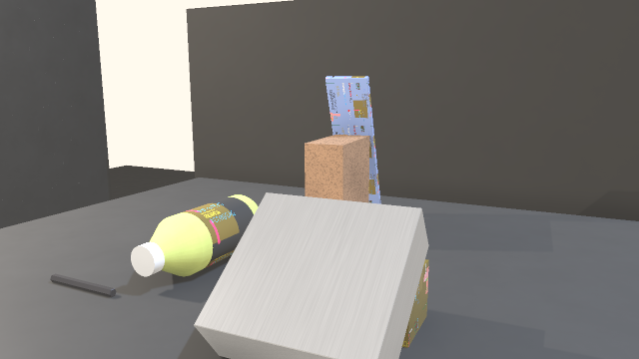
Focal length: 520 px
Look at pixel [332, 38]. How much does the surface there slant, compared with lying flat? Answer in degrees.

90 deg

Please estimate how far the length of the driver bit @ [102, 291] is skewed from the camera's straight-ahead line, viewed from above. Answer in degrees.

63 deg

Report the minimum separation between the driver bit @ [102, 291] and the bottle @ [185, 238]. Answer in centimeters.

2.4 centimeters

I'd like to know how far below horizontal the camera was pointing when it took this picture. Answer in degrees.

11 deg

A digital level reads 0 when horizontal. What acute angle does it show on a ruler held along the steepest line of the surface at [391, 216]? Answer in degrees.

36 deg

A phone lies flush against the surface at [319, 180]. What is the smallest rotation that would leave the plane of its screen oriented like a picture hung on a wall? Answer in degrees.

0 deg

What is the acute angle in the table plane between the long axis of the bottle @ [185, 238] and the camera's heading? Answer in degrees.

27 deg

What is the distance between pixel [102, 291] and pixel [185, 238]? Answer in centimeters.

8.9 centimeters

